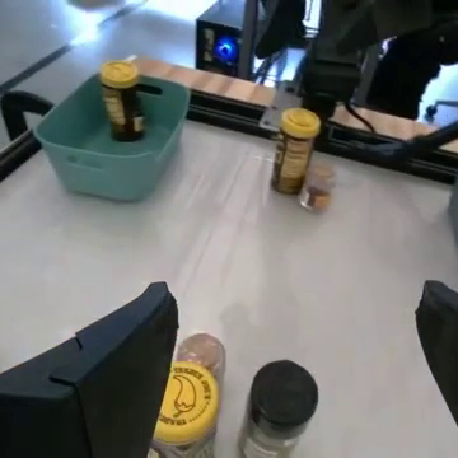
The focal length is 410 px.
Claim one: the yellow lid seen at (188, 395) sits left of the black lid seen at (284, 389). Claim two: the yellow lid seen at (188, 395) sits right of the black lid seen at (284, 389). Which claim is true, the first claim or the second claim?
Answer:
the first claim
Suppose the camera were aimed squarely at the black lid seen at (284, 389). Which way, left or right, should it pan to center the yellow lid seen at (188, 395)?
Answer:
left
